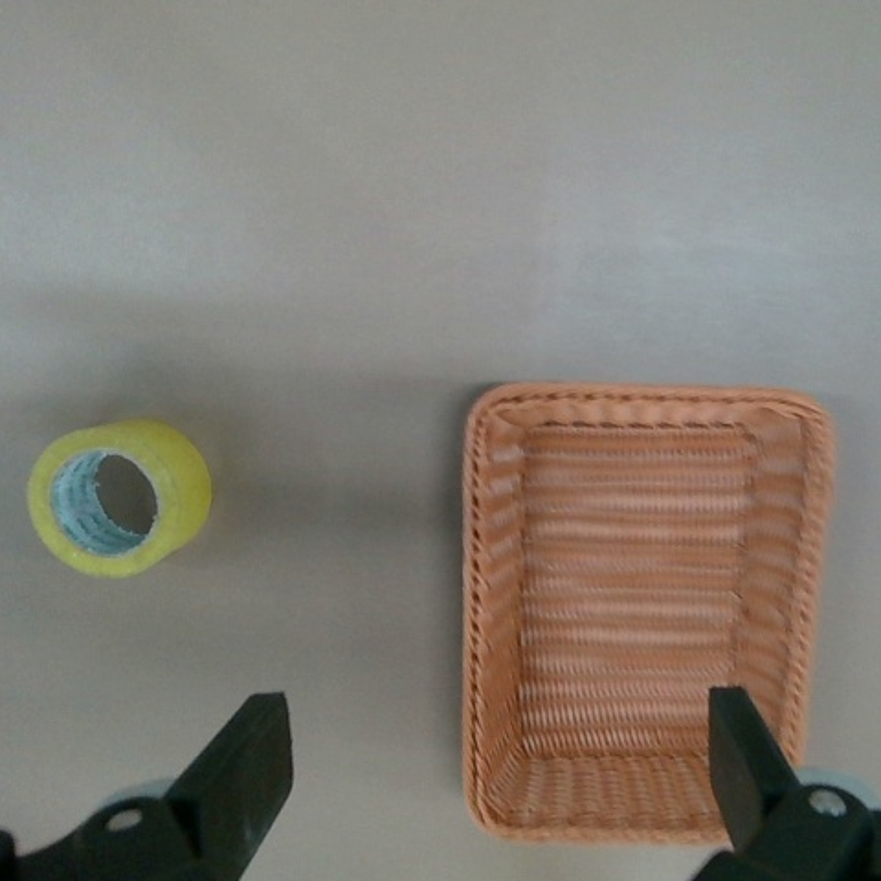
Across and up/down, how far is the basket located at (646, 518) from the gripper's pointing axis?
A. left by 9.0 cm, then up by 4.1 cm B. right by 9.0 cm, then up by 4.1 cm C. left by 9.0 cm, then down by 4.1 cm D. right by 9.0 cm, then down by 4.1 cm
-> D
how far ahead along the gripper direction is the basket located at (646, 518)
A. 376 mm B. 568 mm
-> A
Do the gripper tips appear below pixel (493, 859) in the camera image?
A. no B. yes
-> A
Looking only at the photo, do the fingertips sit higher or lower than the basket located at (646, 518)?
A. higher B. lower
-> B
